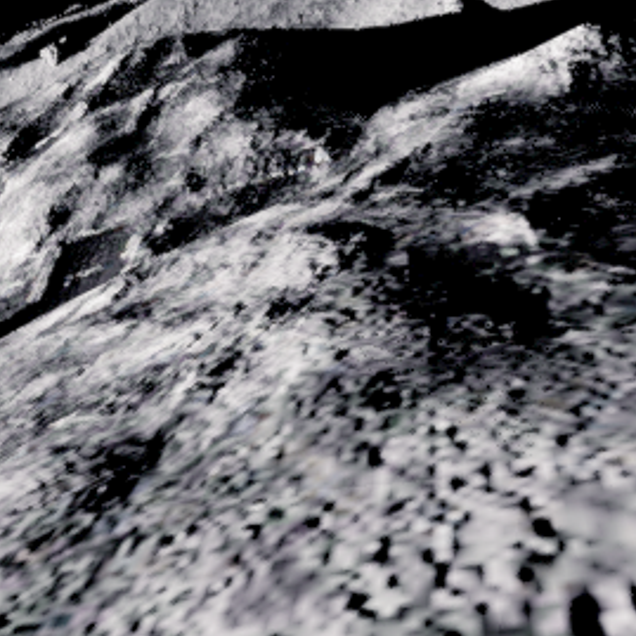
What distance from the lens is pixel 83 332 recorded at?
259 cm

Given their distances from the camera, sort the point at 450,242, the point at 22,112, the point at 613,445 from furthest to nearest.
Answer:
the point at 22,112
the point at 450,242
the point at 613,445

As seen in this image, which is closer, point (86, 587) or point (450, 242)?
point (86, 587)

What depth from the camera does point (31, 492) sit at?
1.50 meters

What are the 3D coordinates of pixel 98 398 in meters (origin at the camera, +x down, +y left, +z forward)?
(0.22, 0.57, 1.93)

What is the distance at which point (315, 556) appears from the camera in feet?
3.36

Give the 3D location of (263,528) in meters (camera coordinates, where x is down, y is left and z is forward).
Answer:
(0.33, 0.09, 1.14)

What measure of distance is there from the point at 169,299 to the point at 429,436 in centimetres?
148

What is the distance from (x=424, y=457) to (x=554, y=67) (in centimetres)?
302

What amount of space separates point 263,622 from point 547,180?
1837 millimetres

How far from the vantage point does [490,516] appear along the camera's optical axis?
0.99 m

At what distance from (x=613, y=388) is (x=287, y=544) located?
59 cm

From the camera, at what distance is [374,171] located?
10.3 feet

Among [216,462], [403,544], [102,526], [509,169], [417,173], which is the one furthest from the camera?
[417,173]

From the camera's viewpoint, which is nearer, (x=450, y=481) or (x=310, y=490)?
(x=450, y=481)

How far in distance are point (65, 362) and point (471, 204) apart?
1.33 meters

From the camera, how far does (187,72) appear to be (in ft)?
19.6

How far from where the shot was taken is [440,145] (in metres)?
3.09

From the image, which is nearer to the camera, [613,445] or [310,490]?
[613,445]

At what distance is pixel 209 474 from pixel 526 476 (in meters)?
0.58

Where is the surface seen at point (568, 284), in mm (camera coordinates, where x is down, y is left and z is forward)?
(-58, -534, 1661)

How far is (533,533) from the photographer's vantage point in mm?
931

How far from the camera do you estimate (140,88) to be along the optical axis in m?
6.04
